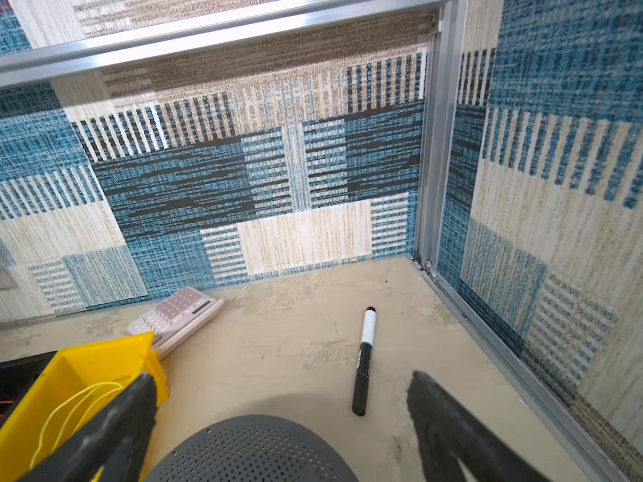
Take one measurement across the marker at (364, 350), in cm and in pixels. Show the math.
Real span ≈ 14.1 cm
Edges: (357, 414), (370, 306)
Span in the image = sqrt((370 - 357)^2 + (414 - 306)^2) = 109 px
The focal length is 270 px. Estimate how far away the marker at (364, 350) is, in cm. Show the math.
Depth = focal length * real span / span in the image = 270 * 14.1 / 109 = 34.9 cm
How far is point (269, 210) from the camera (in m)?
0.503
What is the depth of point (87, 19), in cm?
36.1
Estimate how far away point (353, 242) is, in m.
0.540
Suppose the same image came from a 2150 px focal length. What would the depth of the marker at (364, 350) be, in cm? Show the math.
Depth = focal length * real span / span in the image = 2150 * 14.1 / 109 = 278.1 cm
